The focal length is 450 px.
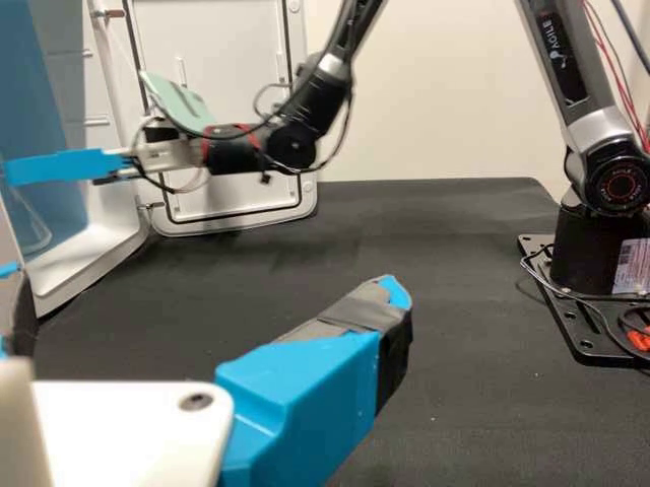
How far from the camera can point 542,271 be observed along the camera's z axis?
513 millimetres

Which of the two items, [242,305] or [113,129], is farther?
[113,129]

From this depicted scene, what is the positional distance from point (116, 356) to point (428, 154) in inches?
26.78

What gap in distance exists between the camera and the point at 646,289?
0.45 meters

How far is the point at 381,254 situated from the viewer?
0.61 m

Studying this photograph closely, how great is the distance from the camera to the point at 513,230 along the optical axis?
0.65 meters

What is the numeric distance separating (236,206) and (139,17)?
0.29m

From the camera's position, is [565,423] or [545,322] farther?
[545,322]

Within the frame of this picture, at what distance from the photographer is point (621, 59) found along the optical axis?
82.3 centimetres

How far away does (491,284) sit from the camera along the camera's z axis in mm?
516

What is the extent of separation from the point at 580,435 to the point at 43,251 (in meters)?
0.64

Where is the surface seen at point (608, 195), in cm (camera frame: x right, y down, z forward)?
(25.2, -4.4, 40.6)

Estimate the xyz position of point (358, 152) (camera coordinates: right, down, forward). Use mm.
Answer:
(72, -186, 914)

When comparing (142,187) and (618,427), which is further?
(142,187)

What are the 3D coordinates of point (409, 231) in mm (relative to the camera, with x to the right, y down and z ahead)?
(129, -19, 671)

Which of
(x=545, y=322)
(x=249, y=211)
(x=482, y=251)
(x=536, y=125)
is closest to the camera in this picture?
(x=545, y=322)

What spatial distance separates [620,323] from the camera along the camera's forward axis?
415 mm

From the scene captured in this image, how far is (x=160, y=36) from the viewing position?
62.3 cm

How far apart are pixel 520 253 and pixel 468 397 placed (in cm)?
28.4

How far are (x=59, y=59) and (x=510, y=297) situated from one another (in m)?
0.64

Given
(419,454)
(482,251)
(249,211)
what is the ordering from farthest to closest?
(249,211) > (482,251) > (419,454)

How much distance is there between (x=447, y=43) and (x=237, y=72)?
0.40 metres

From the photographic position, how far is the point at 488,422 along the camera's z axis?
33.4 cm
